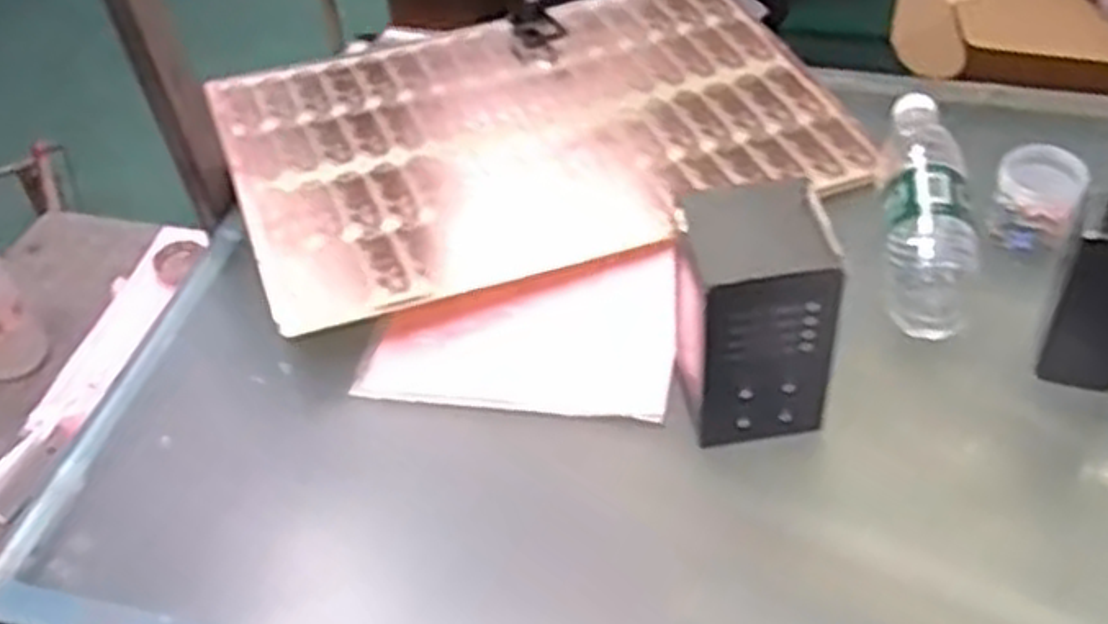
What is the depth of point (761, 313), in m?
0.660
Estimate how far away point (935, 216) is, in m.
0.805
